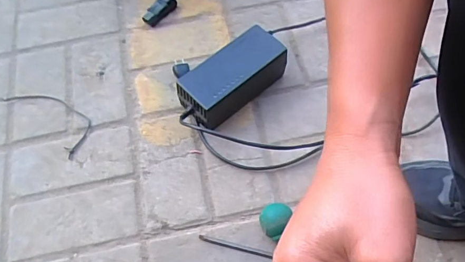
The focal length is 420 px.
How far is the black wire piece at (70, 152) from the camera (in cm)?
68.6
